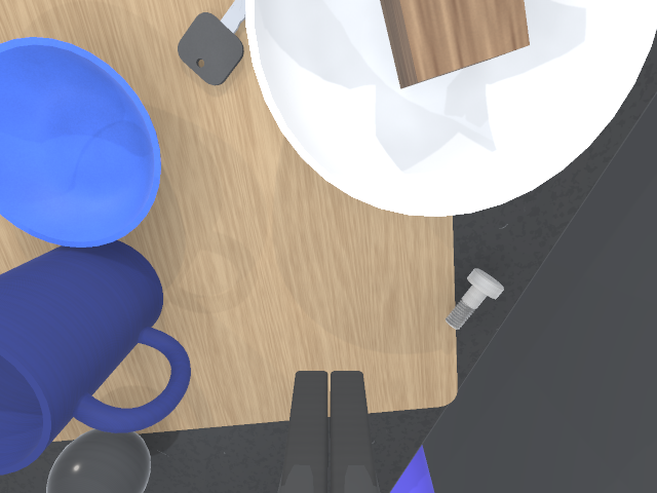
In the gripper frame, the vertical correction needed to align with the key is 104 millimeters up.
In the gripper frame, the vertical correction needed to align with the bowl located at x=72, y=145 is 57 millimeters up.
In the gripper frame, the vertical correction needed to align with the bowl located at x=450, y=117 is 71 millimeters up.
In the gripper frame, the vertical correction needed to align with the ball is 121 millimeters down.
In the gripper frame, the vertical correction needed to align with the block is 101 millimeters up.
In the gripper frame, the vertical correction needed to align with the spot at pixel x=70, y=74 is 90 millimeters up.
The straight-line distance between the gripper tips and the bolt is 133 millimeters.
